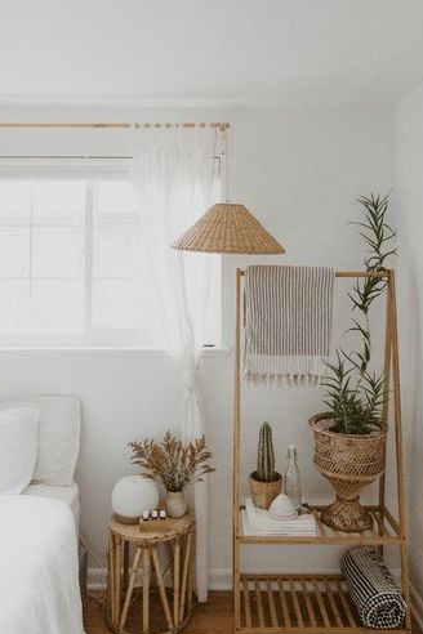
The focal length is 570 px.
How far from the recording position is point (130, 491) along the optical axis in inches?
95.1

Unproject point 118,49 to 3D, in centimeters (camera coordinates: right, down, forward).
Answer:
(-35, -99, 217)

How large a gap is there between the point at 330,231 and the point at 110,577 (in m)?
1.90

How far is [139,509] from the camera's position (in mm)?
2410

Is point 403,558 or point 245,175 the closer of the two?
point 403,558

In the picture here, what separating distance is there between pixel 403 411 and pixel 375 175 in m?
1.13

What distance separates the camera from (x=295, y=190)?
2801 millimetres

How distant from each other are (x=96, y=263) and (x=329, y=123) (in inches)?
52.1

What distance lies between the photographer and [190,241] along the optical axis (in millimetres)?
2188

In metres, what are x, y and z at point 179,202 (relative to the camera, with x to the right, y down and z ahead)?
(-0.15, -0.53, 2.71)

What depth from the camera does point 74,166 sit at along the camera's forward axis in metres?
2.82

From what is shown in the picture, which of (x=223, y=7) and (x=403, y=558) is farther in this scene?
(x=403, y=558)

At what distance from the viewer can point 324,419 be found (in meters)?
2.52

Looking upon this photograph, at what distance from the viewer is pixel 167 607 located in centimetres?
231

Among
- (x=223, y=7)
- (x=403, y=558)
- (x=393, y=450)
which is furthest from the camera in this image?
(x=393, y=450)

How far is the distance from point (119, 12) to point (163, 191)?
0.91 m

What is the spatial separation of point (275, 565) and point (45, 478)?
1.21 meters

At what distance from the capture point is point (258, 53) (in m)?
2.22

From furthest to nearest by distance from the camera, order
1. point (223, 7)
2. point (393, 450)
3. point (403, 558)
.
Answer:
1. point (393, 450)
2. point (403, 558)
3. point (223, 7)

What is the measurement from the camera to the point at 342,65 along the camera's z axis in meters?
2.34

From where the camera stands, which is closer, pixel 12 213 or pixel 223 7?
pixel 223 7

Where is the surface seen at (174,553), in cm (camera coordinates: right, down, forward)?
(-16, 103, 237)

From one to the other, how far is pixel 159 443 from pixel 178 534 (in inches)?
19.6
